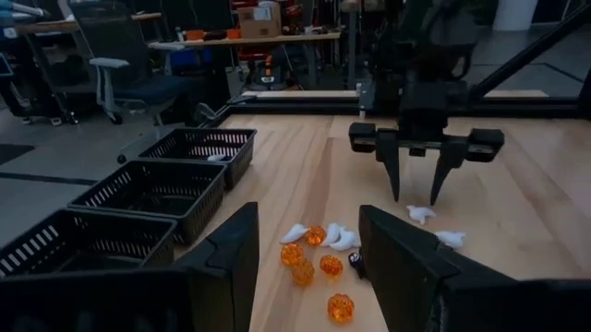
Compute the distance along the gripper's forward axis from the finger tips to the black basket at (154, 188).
Around 30.1 cm
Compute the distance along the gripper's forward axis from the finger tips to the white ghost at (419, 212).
Around 21.7 cm
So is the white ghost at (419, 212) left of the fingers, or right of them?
Right
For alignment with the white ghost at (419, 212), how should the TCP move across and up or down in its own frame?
13.3 cm right; 11.4 cm down
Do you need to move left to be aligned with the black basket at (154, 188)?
Yes
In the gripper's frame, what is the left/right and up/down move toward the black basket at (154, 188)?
22.0 cm left; 12.0 cm down
